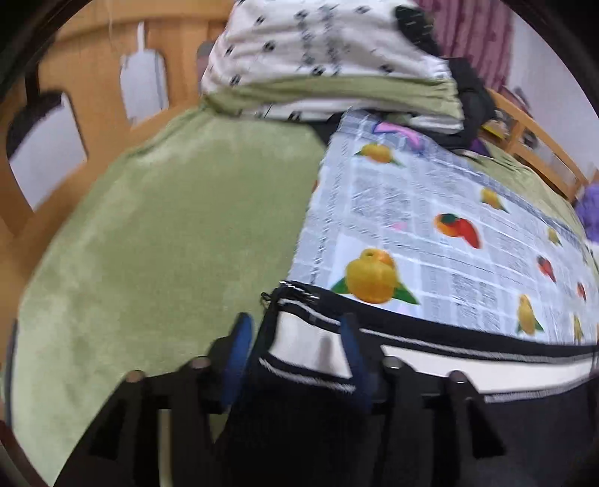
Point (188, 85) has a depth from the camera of 16.1 in.
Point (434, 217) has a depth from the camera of 10.3 in.
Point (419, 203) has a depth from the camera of 10.8 in.
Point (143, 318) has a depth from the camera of 6.3 in.
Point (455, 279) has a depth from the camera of 8.1 in.
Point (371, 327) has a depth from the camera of 6.6 in.
